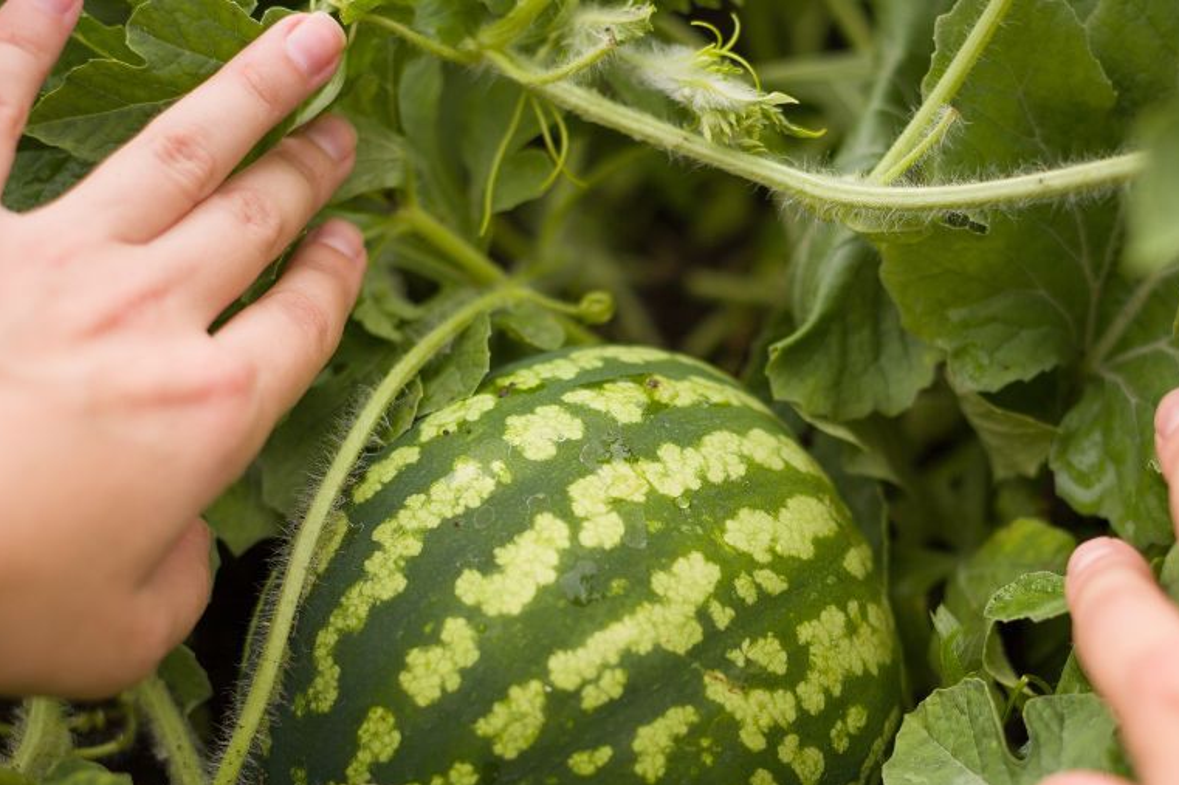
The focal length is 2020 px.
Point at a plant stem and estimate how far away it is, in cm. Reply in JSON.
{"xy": [814, 181], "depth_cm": 51.2}
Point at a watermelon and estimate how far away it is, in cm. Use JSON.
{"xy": [598, 685], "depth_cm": 48.4}
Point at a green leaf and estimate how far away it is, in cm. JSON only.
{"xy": [986, 767], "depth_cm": 46.8}
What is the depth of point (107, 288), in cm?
45.0
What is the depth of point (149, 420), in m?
0.438
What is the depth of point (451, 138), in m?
0.593
